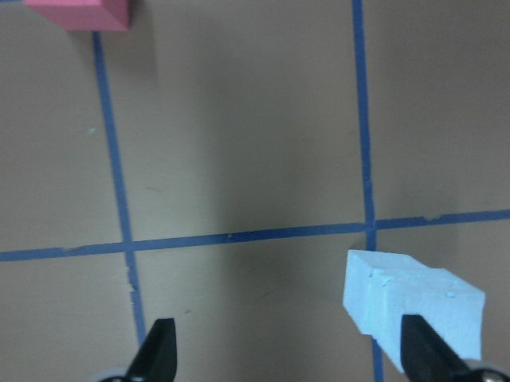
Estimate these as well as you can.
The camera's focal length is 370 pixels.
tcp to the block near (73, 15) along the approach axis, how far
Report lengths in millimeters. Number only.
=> 159
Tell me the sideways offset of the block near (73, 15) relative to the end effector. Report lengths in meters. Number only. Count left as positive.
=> 0.162
